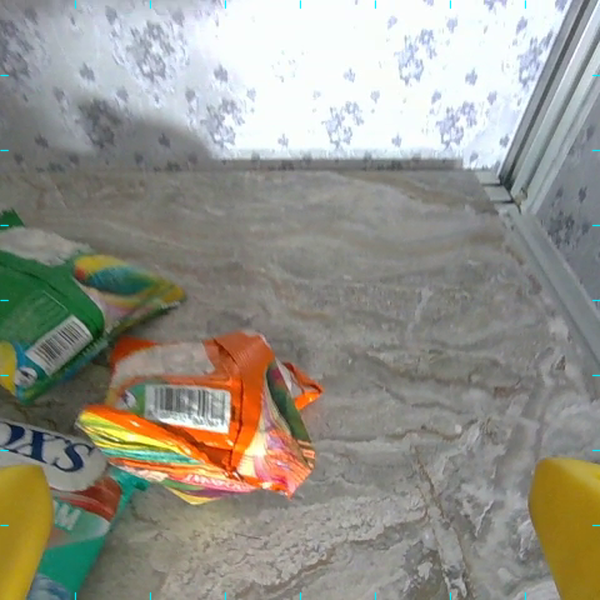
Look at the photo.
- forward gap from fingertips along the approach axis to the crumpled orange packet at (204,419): 91 mm.
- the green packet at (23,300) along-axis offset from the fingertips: 186 mm.
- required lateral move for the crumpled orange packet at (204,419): Left.
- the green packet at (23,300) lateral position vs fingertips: 153 mm to the left.
